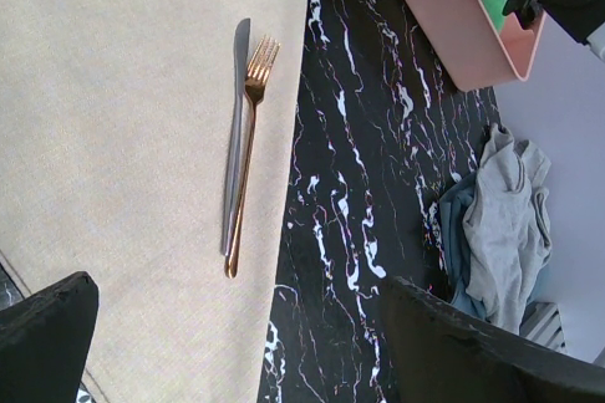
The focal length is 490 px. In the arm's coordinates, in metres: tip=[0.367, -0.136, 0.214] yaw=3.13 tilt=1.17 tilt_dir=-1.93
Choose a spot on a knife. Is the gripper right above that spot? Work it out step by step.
Knife: at (243, 29)
Spot straight below the gripper: (42, 295)
Gap right in the image ≈ 0.150 m
Gap up in the image ≈ 0.239 m
Image right, in the arm's axes = (cos(yaw), sin(yaw)) = (cos(3.13), sin(3.13)) = (-1.000, 0.012)
Image up, in the arm's axes = (-sin(yaw), cos(yaw)) = (-0.012, -1.000)
Move = gap right × image right + gap up × image up = 0.150 × (-1.000, 0.012) + 0.239 × (-0.012, -1.000) = (-0.153, -0.237) m
New position = tip + move = (0.367, -0.136) + (-0.153, -0.237) = (0.214, -0.373) m
Distance to move = √((-0.153)² + (-0.237)²) = 0.282 m
Lined up (within 0.02 m)? 0.282 ≥ 0.02, so no
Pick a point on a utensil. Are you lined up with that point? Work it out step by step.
Utensil: at (263, 60)
Spot straight below the gripper: (42, 295)
Gap right in the image ≈ 0.173 m
Gap up in the image ≈ 0.216 m
Image right, in the arm's axes = (cos(yaw), sin(yaw)) = (cos(3.13), sin(3.13)) = (-1.000, 0.012)
Image up, in the arm's axes = (-sin(yaw), cos(yaw)) = (-0.012, -1.000)
Move = gap right × image right + gap up × image up = 0.173 × (-1.000, 0.012) + 0.216 × (-0.012, -1.000) = (-0.176, -0.214) m
New position = tip + move = (0.367, -0.136) + (-0.176, -0.214) = (0.191, -0.350) m
Distance to move = √((-0.176)² + (-0.214)²) = 0.277 m
Lined up (within 0.02 m)? 0.277 ≥ 0.02, so no
